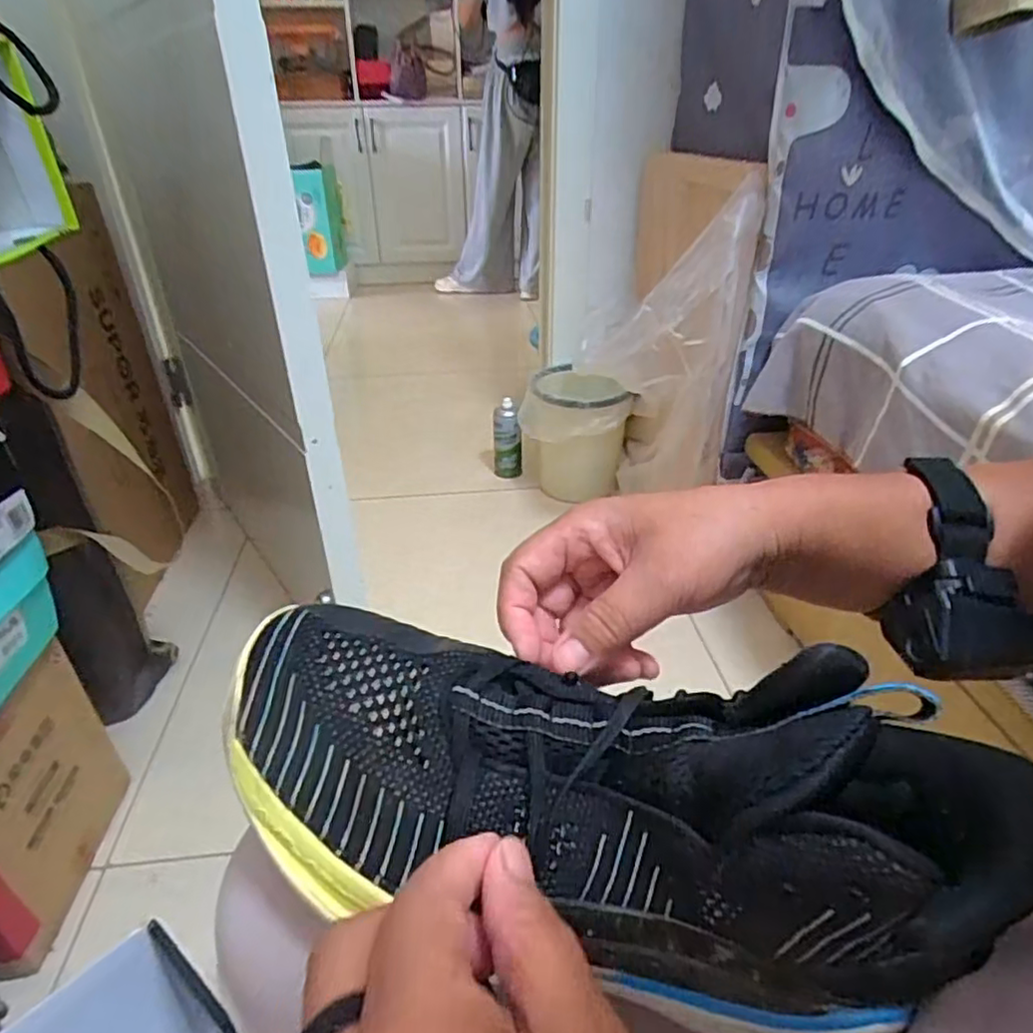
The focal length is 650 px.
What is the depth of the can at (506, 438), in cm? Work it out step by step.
Edges: (506, 396), (507, 479)
Real size ≈ 18.6 cm
Size in the image = sqrt((507 - 506)^2 + (479 - 396)^2) = 83 px
Distance from the camera = focal length * real size / size in the image = 650 * 18.6 / 83 = 145.7 cm
